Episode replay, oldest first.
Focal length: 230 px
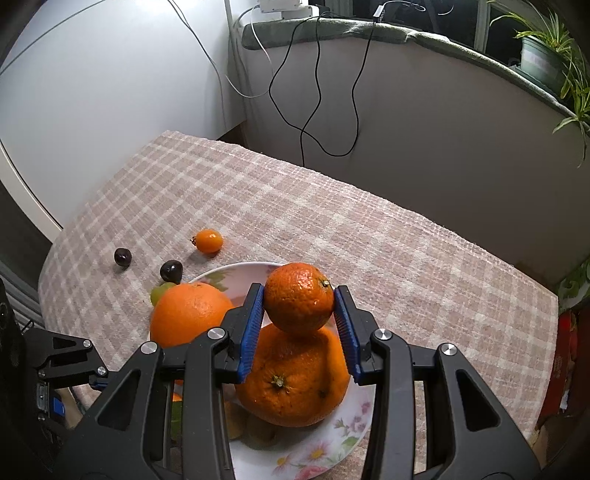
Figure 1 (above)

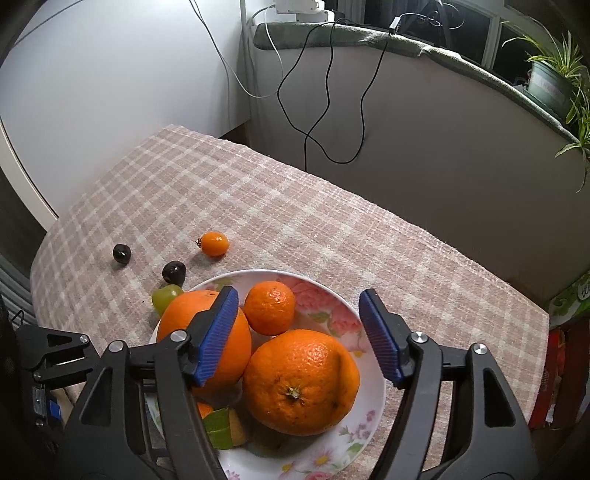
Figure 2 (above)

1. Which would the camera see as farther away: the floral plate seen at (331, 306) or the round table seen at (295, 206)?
round table
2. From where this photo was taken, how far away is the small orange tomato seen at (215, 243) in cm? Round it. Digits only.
22
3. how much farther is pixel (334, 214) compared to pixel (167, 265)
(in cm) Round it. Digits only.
6
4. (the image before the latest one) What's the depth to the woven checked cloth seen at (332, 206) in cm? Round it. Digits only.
26
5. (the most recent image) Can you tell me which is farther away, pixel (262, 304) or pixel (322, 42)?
pixel (322, 42)
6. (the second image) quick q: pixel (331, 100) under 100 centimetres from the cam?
yes
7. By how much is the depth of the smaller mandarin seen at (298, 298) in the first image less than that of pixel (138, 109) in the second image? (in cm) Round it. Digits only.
25
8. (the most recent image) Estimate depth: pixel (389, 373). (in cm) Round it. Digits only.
7
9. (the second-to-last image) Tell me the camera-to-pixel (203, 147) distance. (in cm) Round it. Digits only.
36
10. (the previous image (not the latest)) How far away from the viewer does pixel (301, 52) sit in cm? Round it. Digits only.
39
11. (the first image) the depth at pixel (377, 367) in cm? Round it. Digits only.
6
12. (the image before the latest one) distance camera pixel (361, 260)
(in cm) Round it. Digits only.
22
